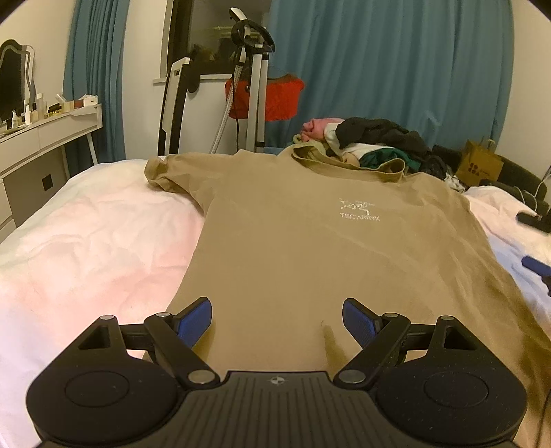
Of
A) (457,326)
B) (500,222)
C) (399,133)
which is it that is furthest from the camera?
(399,133)

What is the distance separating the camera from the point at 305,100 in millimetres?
1291

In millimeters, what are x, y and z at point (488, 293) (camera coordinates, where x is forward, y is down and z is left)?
(256, 69, -280)

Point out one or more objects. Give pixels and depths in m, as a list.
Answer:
- white-sheeted bed (86,241): 0.245 m
- red garment (272,100): 0.989 m

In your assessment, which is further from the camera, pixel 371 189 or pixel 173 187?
pixel 371 189

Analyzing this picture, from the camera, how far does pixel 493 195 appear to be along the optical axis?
0.523m

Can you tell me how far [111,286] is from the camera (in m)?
0.208

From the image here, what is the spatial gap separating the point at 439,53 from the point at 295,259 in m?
1.721

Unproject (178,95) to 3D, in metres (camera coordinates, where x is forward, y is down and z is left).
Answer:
(0.826, -0.567, 0.393)

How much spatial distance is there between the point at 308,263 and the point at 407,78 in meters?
1.546

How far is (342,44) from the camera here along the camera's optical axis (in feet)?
3.612

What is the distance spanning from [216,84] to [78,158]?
3.526 ft

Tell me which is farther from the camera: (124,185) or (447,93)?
(447,93)

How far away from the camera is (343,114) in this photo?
4.379ft

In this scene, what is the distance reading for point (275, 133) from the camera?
4.443 ft

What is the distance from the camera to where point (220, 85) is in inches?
51.62

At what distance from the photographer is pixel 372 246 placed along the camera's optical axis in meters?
0.300

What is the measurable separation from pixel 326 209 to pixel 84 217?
0.344 meters
